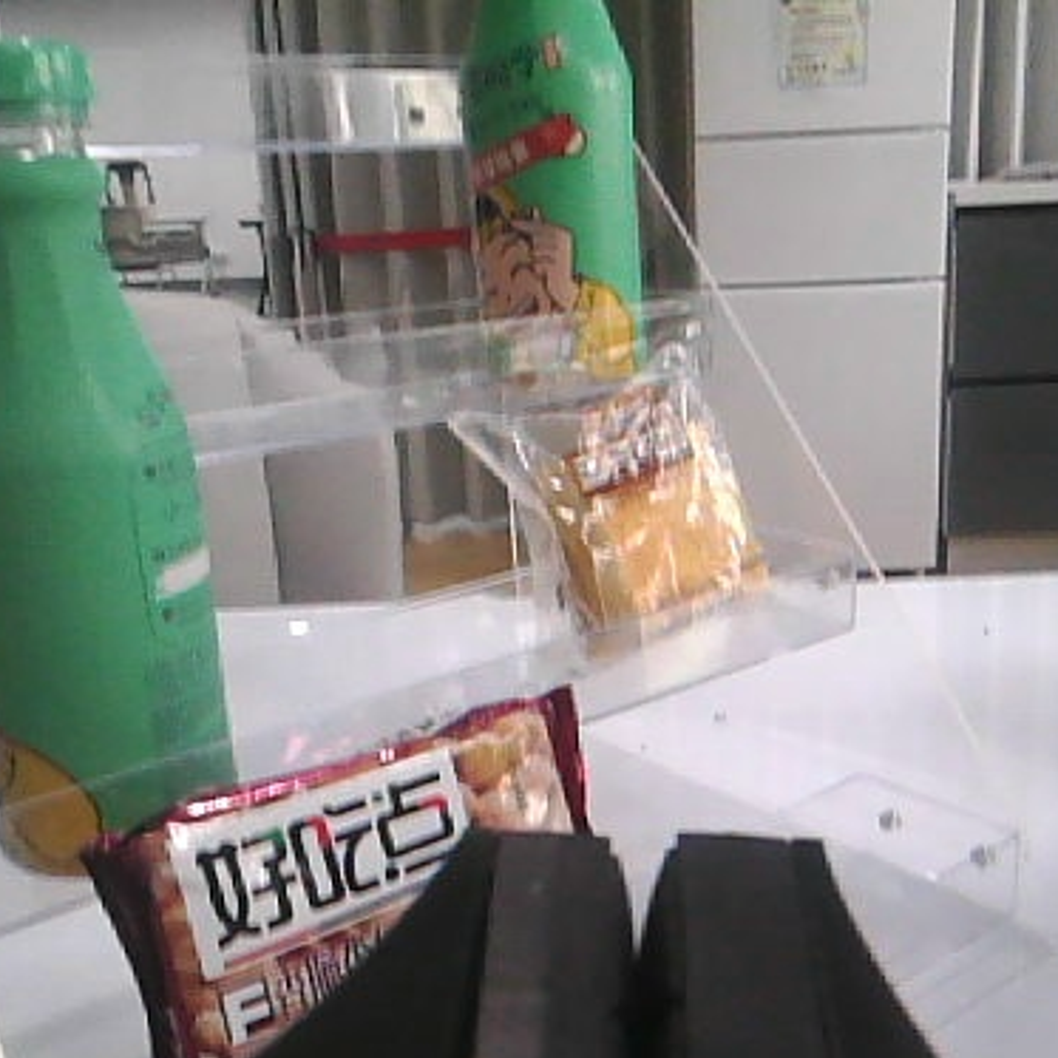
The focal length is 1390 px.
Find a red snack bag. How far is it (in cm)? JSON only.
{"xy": [248, 894], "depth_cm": 34.7}
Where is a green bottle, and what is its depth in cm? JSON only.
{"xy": [58, 455], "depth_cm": 34.3}
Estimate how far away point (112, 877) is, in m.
0.34
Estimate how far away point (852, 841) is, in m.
0.59
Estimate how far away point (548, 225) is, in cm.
52.2
